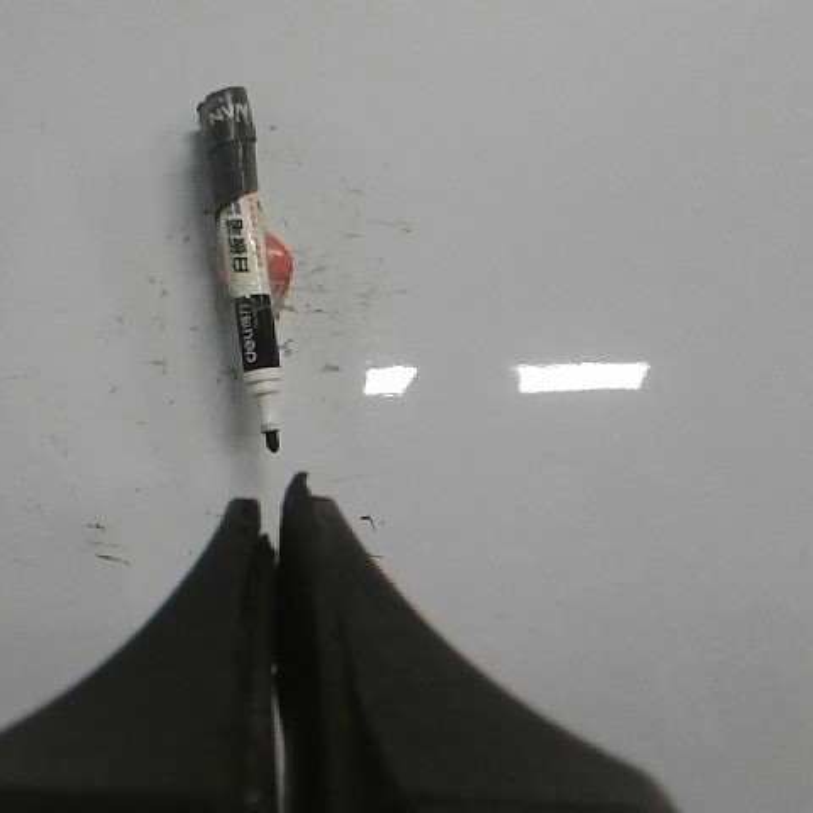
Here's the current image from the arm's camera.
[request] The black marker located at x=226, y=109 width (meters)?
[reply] 0.017 m
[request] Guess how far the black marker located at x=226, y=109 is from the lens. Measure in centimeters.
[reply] 31.5 cm
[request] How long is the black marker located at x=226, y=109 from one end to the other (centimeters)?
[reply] 13.8 cm
